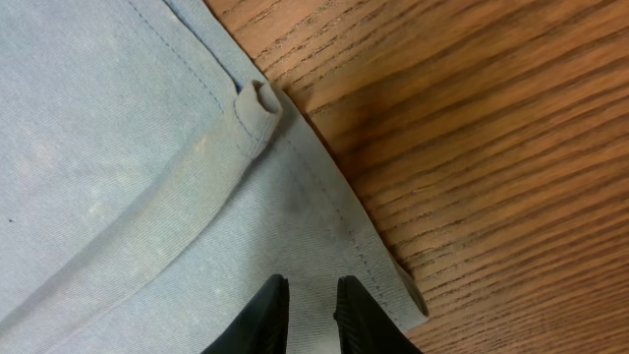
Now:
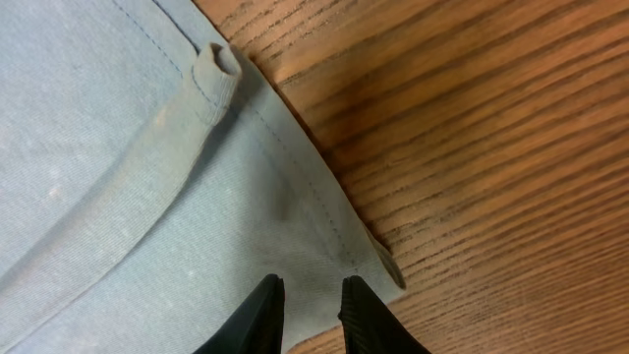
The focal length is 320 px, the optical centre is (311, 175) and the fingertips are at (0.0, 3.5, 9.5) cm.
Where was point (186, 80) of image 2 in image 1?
[228, 113]
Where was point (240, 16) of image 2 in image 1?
[274, 50]
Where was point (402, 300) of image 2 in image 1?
[423, 324]
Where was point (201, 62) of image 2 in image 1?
[244, 99]
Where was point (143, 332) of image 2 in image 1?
[169, 346]
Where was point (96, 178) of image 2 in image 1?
[134, 198]
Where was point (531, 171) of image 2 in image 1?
[554, 200]
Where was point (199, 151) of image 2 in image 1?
[237, 181]
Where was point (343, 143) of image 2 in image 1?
[369, 169]
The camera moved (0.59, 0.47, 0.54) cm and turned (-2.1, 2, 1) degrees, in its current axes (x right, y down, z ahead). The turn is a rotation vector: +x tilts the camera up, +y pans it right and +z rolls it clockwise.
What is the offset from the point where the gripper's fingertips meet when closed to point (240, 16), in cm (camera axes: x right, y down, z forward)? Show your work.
In image 1: (274, 50)
Lens distortion: small
Without the rotation = (274, 50) rotated by (2.1, -2, -1) degrees = (260, 36)
Shift in x = 260 - 240 = 20 px
Pixels from centre = 260 - 311 = -51 px
Depth = (focal length * move right - pixels from centre * move ahead) / shift = (320 * 0.59 - (-51) * 0.54) / 20 = (188.8 - (-27.54)) / 20 = 216.34 / 20 = 10.8 cm
Right of the camera = (x - centre x) * depth / focal length = (240 - 311) * 10.8 / 320 = -2.4 cm
Down from the camera = (y - centre y) * depth / focal length = (16 - 175) * 10.8 / 320 = -5.4 cm
From the fingertips = (right, down, depth) - fingertips = (-2.4, -5.4, 10.8) - (0.0, 3.5, 9.5) = (-2.4, -8.9, 1.3) cm
Between the fingers? no
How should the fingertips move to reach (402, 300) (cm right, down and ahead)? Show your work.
In image 1: (423, 324)
Lens distortion: small
Without the rotation = (423, 324) rotated by (2.1, -2, -1) degrees = (411, 307)
Shift in x = 411 - 402 = 9 px, too small to triangulate
Depth ~ 13.1 cm
Right of the camera = (x - centre x) * depth / focal length = (402 - 311) * 13.1 / 320 = 3.7 cm
Down from the camera = (y - centre y) * depth / focal length = (300 - 175) * 13.1 / 320 = 5.1 cm
From the fingertips = (right, down, depth) - fingertips = (3.7, 5.1, 13.1) - (0.0, 3.5, 9.5) = (3.7, 1.6, 3.6) cm
Between the fingers? no
